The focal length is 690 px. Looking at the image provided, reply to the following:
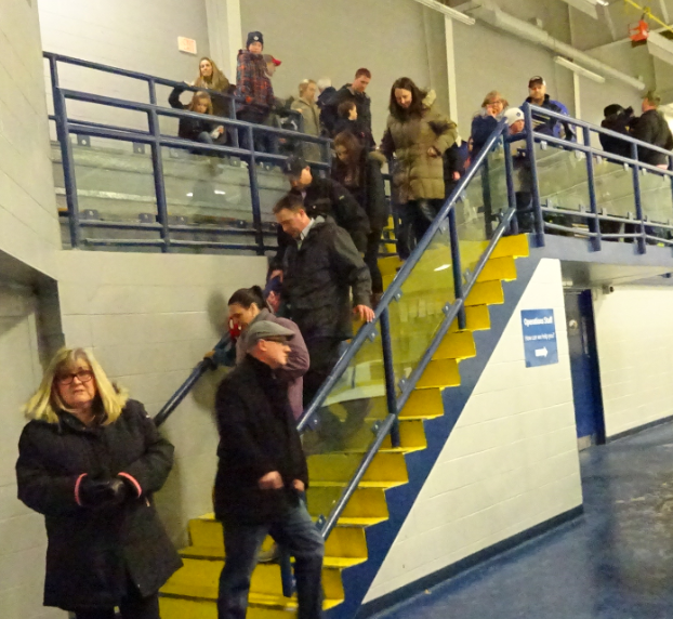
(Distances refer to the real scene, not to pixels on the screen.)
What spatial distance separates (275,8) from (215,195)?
152 inches

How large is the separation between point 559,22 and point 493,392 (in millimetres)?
9368

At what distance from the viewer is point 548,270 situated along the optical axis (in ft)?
16.4

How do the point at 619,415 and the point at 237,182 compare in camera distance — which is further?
the point at 619,415

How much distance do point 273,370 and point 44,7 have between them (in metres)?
5.07

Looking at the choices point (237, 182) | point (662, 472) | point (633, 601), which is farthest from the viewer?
point (662, 472)

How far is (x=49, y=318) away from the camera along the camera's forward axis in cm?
368

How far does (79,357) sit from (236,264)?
229 centimetres

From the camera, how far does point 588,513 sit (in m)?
5.13

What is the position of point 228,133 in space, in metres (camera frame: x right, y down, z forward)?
(-0.91, -1.49, 5.87)

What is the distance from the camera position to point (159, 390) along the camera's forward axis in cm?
409

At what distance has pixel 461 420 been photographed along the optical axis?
416 cm

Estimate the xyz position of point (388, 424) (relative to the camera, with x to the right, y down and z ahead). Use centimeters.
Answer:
(29, 63, 382)

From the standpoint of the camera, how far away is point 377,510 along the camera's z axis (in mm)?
3646

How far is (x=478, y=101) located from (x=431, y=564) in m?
7.99

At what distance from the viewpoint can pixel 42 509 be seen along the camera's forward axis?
220 centimetres

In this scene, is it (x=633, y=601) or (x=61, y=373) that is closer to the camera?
(x=61, y=373)

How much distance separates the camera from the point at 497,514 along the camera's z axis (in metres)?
4.38

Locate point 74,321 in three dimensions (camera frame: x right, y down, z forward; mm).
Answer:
(-1392, 66, 3684)

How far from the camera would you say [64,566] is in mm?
2227

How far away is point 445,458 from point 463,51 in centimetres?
765

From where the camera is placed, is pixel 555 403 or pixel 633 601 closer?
pixel 633 601

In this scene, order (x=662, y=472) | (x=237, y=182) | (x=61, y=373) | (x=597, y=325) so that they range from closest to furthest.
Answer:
1. (x=61, y=373)
2. (x=237, y=182)
3. (x=662, y=472)
4. (x=597, y=325)
